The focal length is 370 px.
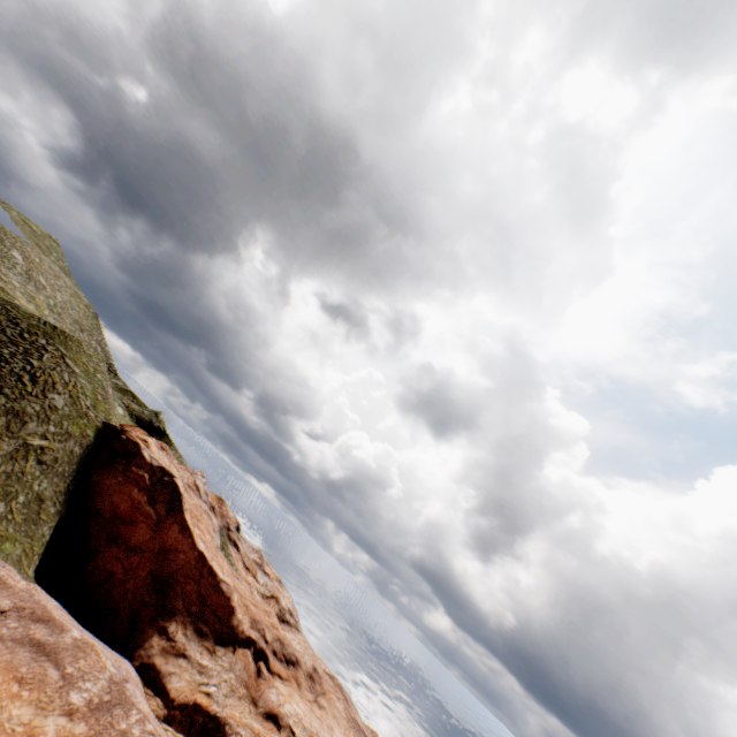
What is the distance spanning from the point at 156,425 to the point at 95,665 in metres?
43.1

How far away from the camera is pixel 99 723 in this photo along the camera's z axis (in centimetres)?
1722

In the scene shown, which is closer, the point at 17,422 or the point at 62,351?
the point at 17,422

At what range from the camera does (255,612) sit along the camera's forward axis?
38656 millimetres

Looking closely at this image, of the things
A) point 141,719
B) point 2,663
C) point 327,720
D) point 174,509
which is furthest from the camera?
point 327,720

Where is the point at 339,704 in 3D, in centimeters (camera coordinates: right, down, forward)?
(-331, 3780, 4150)

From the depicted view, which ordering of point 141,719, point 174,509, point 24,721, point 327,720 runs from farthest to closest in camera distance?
point 327,720 > point 174,509 > point 141,719 > point 24,721

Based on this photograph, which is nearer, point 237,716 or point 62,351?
point 237,716

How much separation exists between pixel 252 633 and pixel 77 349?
3443cm

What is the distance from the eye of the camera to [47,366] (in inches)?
1302

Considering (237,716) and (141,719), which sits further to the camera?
(237,716)

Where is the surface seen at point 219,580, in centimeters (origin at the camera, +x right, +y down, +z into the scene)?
(-1420, 2023, 3509)

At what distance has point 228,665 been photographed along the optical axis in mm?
32500

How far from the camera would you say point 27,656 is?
57.2 feet

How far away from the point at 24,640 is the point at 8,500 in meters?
12.4

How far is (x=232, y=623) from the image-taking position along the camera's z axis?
34.9 metres

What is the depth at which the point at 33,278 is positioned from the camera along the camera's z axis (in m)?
55.1

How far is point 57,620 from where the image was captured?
19.9 m

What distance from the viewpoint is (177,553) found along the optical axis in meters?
33.2

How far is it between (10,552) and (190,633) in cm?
1523

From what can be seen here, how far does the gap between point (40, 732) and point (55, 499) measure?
18925 mm

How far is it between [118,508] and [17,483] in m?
8.15

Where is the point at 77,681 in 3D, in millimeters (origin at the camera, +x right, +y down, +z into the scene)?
(-14228, 15298, 18031)
